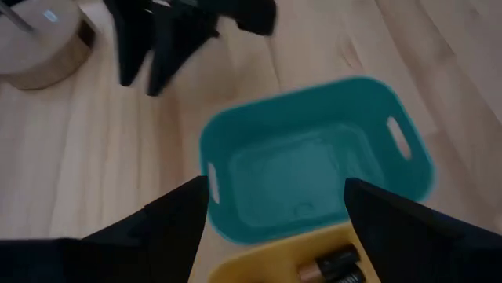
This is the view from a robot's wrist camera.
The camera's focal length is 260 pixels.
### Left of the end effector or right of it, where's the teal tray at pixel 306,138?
right

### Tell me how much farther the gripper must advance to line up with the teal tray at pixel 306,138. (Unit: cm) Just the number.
13.5

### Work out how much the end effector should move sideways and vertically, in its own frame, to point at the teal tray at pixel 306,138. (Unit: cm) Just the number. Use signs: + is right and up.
(4.1, -2.3)

